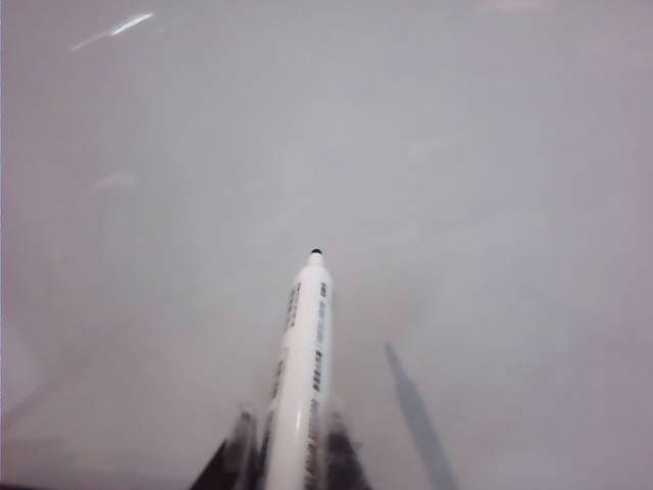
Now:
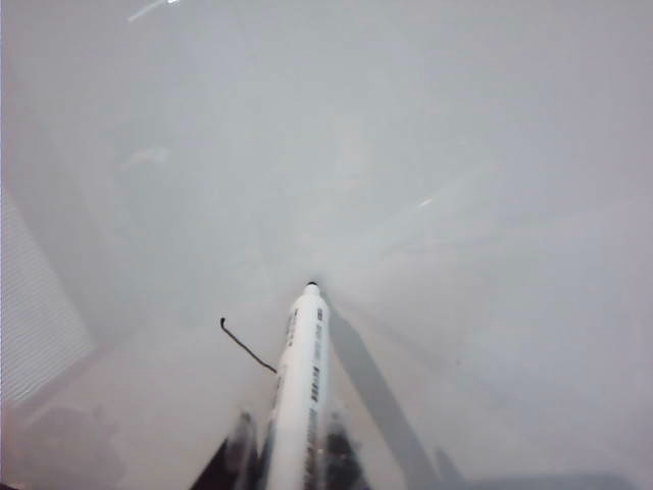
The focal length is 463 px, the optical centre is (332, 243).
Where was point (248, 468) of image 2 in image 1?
on the gripper
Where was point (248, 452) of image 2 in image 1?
on the gripper
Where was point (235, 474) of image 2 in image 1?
on the gripper
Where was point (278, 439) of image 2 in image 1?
moved
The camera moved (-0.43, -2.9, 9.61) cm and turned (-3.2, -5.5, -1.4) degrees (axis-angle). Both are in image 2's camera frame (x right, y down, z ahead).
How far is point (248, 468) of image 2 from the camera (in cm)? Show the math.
Match in image 1: it moves with the camera, so can't triangulate
Depth by eye ≈ 8.0 cm
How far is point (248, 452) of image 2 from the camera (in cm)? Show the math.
Match in image 1: it moves with the camera, so can't triangulate
Depth by eye ≈ 8.3 cm
